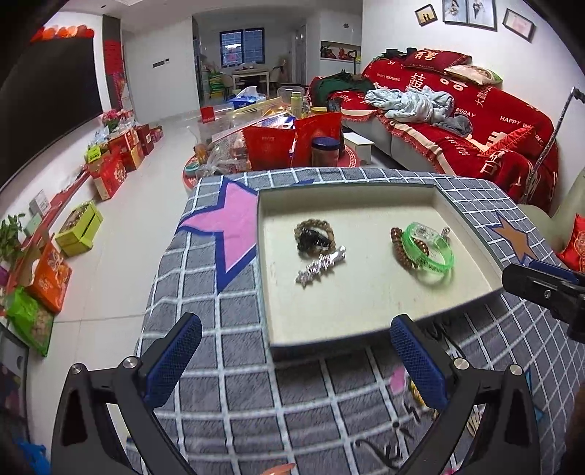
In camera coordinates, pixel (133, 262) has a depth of 0.984 metres.
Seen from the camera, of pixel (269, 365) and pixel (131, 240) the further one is pixel (131, 240).
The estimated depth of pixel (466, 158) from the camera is 0.829 metres.
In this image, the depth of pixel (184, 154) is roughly 1.957 metres.
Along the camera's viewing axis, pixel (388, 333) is 0.167 metres out.
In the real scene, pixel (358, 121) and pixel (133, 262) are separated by 1.972 metres, point to point.
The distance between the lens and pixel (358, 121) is 1.679 metres.
